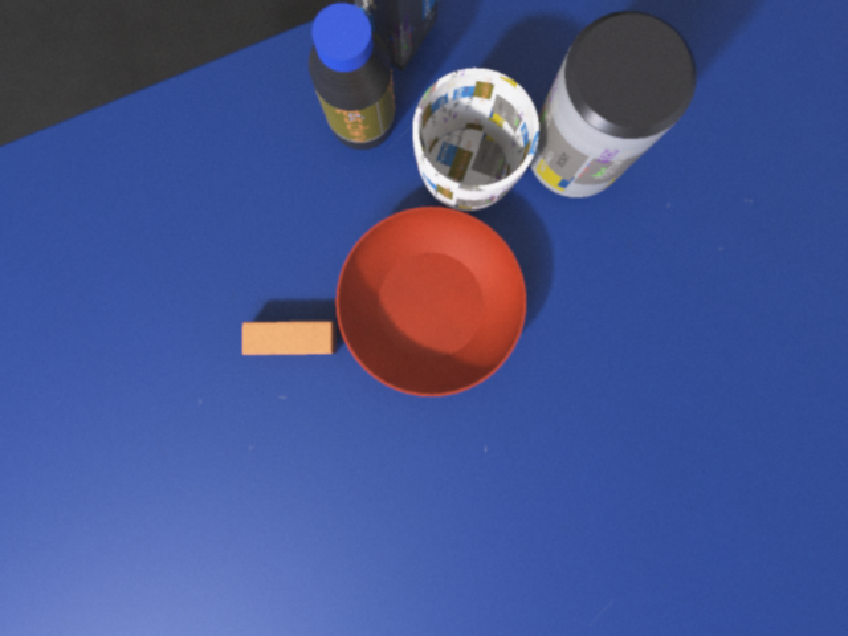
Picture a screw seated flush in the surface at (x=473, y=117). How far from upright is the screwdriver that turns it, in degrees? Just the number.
81

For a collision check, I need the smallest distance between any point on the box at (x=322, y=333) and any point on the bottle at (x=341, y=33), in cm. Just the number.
11.9

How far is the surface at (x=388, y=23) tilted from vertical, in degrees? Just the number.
0

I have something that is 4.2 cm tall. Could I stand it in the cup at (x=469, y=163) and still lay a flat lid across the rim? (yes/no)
Yes

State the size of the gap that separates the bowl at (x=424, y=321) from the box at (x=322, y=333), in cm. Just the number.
0.9

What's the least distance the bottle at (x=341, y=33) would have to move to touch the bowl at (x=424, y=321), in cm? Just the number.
5.5

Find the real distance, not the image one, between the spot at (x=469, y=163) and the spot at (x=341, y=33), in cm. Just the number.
13.7

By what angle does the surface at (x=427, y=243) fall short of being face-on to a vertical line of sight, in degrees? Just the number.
36

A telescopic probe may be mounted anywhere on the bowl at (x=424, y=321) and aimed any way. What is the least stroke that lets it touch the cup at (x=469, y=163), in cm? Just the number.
0.3

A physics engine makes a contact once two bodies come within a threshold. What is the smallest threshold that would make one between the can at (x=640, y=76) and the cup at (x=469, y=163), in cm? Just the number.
0.6

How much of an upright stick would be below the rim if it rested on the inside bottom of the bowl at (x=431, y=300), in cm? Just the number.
2.9

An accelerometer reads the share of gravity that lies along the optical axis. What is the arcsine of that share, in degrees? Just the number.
86

